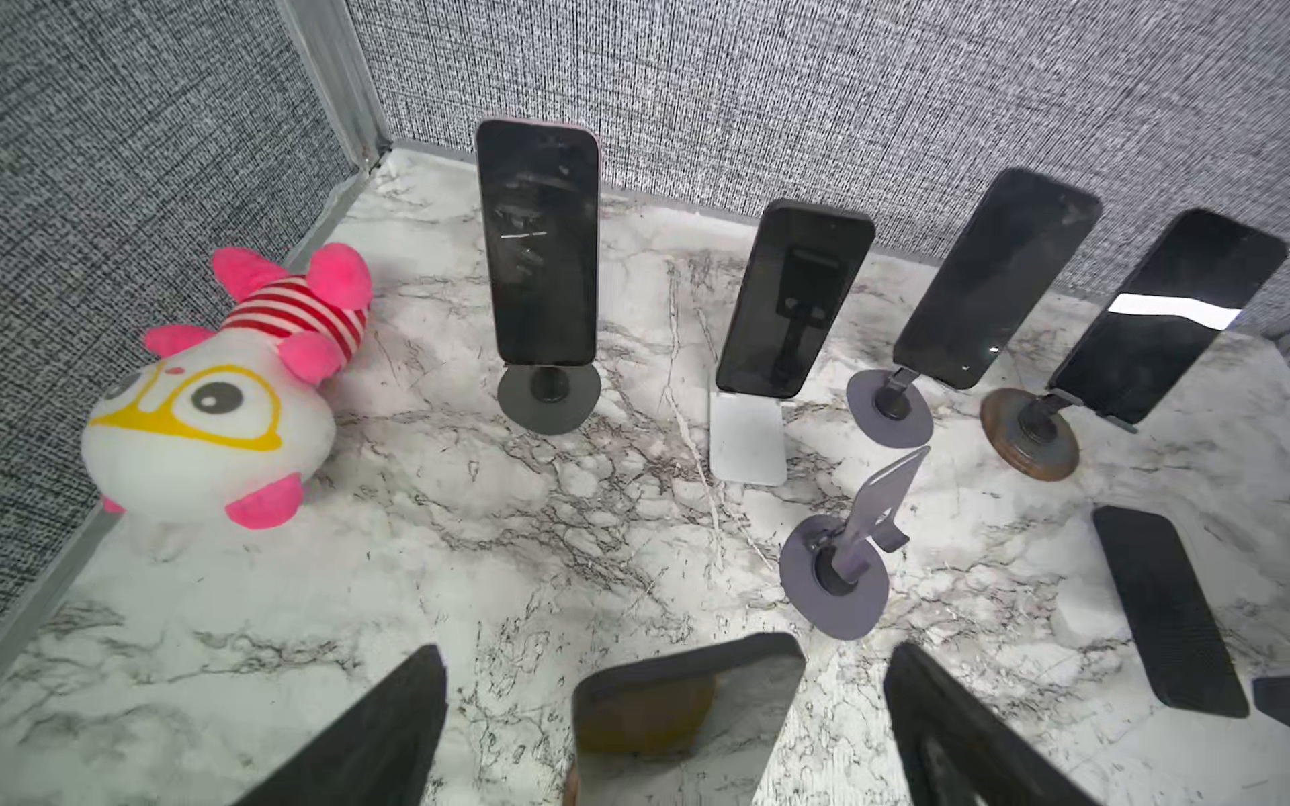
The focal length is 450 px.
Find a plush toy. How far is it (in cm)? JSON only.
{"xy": [208, 434], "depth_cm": 25.6}
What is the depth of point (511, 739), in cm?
27.3
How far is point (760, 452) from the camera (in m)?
0.383
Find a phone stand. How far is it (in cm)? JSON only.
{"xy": [848, 561], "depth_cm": 29.8}
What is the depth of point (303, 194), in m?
0.493
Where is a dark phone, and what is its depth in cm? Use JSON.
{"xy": [813, 242], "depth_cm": 28.4}
